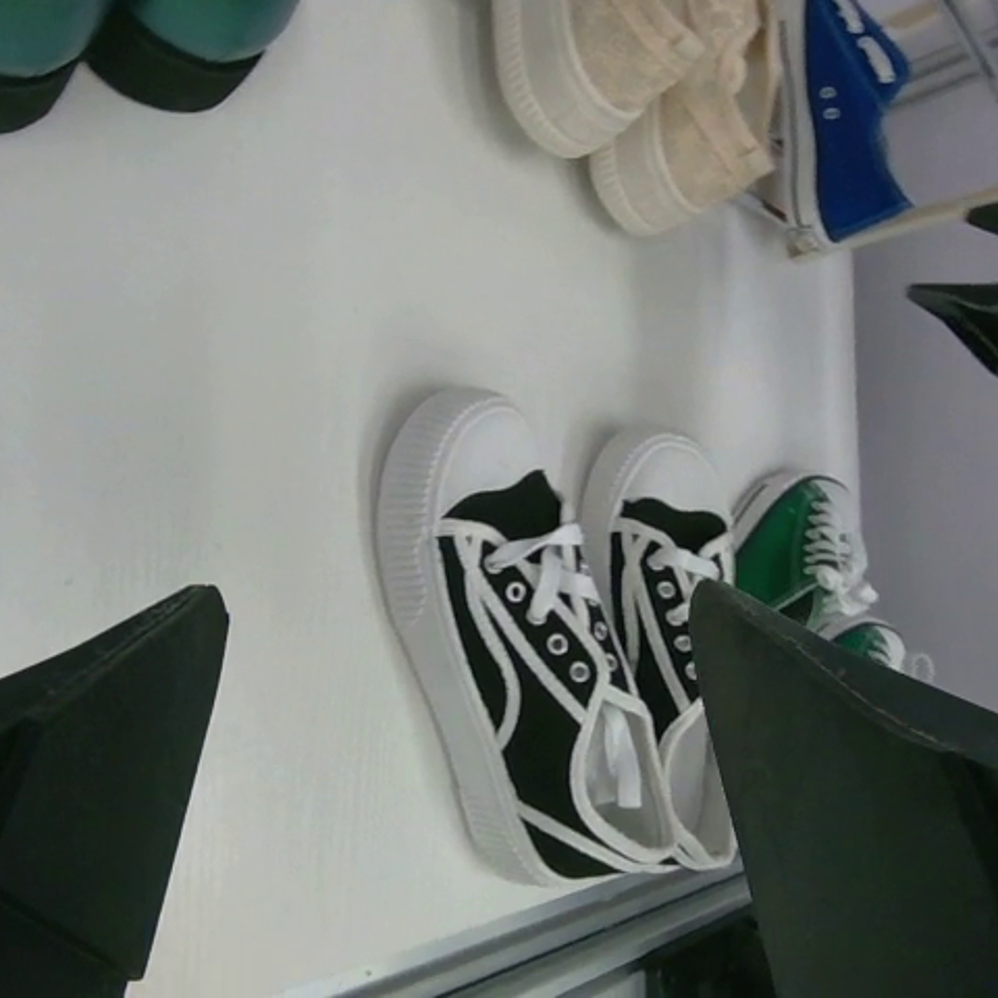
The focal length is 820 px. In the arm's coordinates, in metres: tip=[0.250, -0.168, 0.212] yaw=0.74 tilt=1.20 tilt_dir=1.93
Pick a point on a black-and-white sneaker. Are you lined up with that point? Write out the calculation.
Black-and-white sneaker: pixel (495, 614)
Going straight down, the gripper lands at: (81, 621)
Offset right in the image ≈ 0.158 m
Offset up in the image ≈ 0.006 m
Image right, in the arm's axes = (cos(yaw), sin(yaw)) = (cos(0.74), sin(0.74)) = (0.738, 0.674)
Image up, in the arm's axes = (-sin(yaw), cos(yaw)) = (-0.674, 0.738)
Move = offset right × image right + offset up × image up = 0.158 × (0.738, 0.674) + 0.006 × (-0.674, 0.738) = (0.113, 0.111) m
Target = tip + move = (0.250, -0.168) + (0.113, 0.111) = (0.363, -0.057) m
Distance to move = √(0.113² + 0.111²) = 0.158 m
Lined up (within 0.02 m)? 0.158 ≥ 0.02, so no
